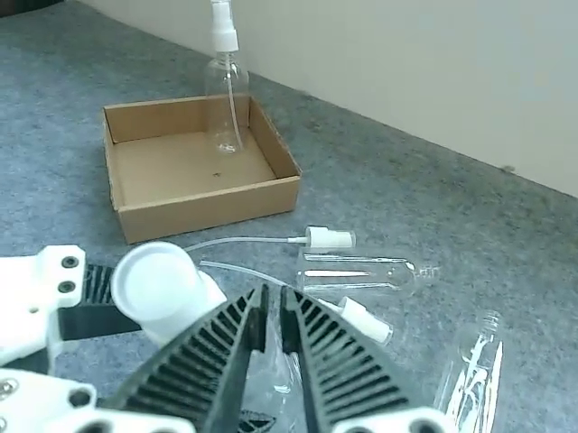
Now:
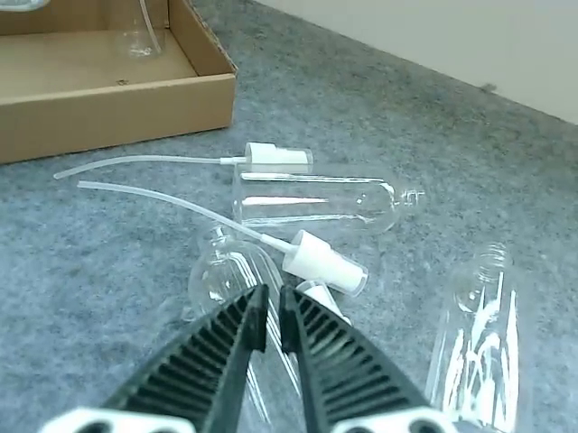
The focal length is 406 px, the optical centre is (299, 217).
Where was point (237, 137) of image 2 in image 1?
[300, 218]
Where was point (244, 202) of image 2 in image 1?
[305, 273]
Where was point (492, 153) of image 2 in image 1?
[504, 230]
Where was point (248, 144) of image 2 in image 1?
[308, 228]
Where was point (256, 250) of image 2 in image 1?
hidden
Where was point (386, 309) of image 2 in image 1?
[407, 357]
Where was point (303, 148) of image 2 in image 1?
[349, 228]
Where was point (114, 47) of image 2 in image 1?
[210, 146]
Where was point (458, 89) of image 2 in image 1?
[480, 171]
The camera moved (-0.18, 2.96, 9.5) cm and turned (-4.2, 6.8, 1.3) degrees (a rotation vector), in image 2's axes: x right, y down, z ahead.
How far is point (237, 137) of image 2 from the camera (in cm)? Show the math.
Match in image 1: (300, 218)
Lens distortion: small
Without the rotation = (300, 218) rotated by (4.2, -6.8, -1.3) degrees = (251, 189)
Shift in y = 189 − 137 = 52 px
Pixels from centre = 189 − 217 = -28 px
Depth = (focal length × move down − pixels from centre × move ahead) / shift = (406 × 2.96 − (-28) × 9.5) / 52 = (1201.76 − (-266)) / 52 = 1467.76 / 52 = 28.2 cm
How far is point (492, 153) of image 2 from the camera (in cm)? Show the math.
Match in image 1: (504, 230)
Lens distortion: small
Without the rotation = (504, 230) rotated by (4.2, -6.8, -1.3) degrees = (447, 196)
Shift in x = 447 − 492 = -45 px
Pixels from centre = 447 − 299 = 148 px
Depth = (focal length × move right − pixels from centre × move ahead) / shift = (406 × (-0.18) − 148 × 9.5) / (-45) = (-73.08 − 1406) / (-45) = -1479.08 / (-45) = 32.9 cm
